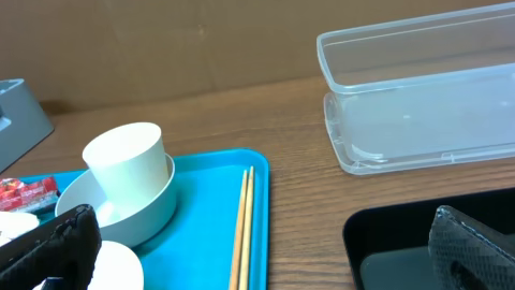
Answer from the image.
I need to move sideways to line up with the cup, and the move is fourteen centimetres to the left.
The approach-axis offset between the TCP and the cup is twenty-one centimetres.
